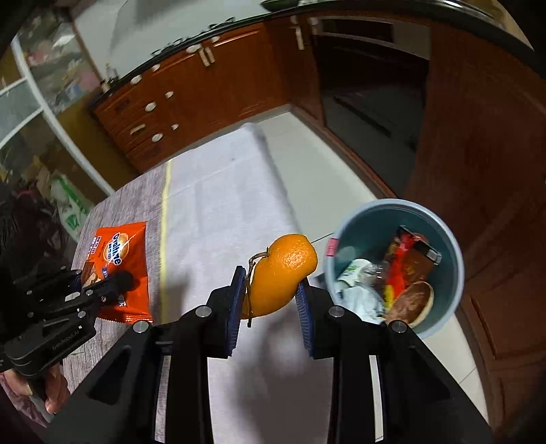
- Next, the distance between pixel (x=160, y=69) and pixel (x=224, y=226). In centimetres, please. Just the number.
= 122.6
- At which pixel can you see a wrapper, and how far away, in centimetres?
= (x=119, y=253), 14.5 cm
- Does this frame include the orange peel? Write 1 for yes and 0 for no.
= 1
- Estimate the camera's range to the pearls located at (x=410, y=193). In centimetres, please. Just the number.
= No pearls visible
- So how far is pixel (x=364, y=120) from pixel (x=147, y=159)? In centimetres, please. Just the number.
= 140.4
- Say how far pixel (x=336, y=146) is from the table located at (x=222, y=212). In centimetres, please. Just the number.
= 91.9
